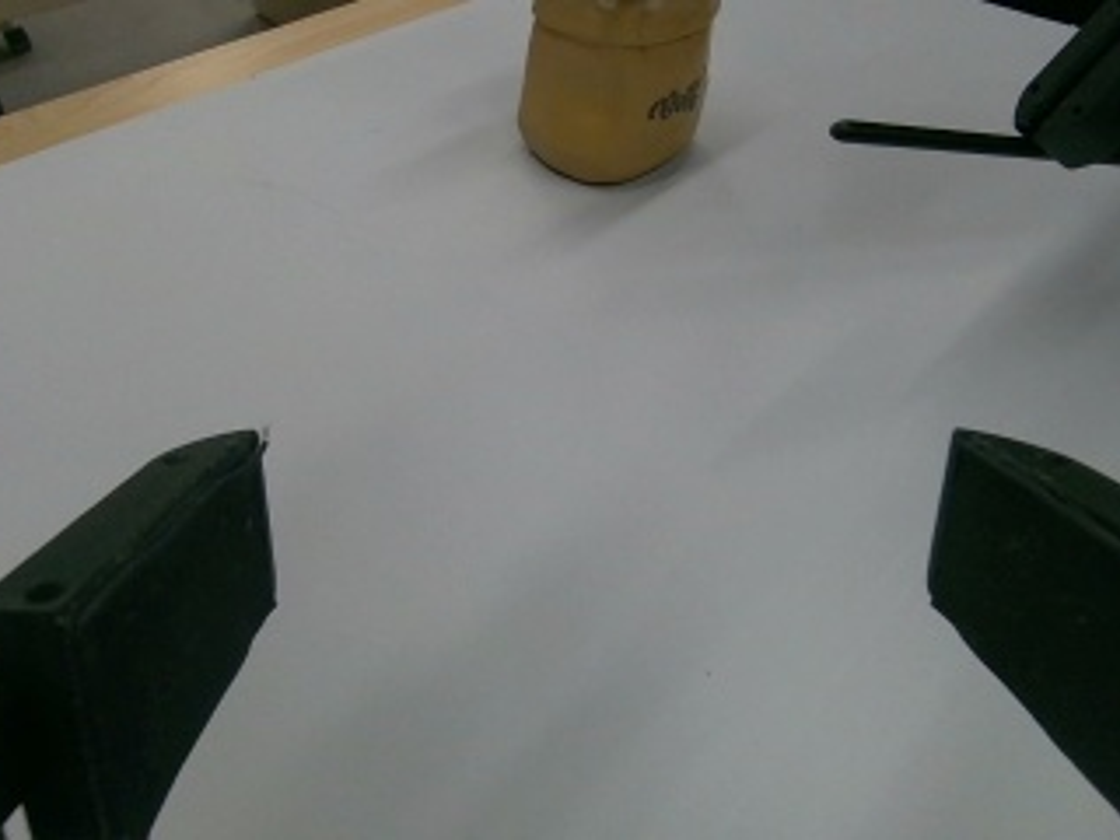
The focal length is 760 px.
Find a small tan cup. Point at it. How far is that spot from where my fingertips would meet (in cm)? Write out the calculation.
Where the fingertips would meet: pixel (587, 469), depth ≈ 11.4 cm
Small tan cup: pixel (617, 57), depth ≈ 29.3 cm
Ahead = object depth − fingertip depth = 29.3 − 11.4 = 17.9 cm
Right of the fingertips ≈ 2.7 cm
Down from the fingertips ≈ -14.8 cm
Total distance = √(ahead² + right² + down²) = √(17.9² + 2.7² + (-14.8)²) = 23.4 cm
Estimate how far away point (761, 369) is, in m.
0.260
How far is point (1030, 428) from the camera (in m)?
0.243
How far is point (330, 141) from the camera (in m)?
0.359
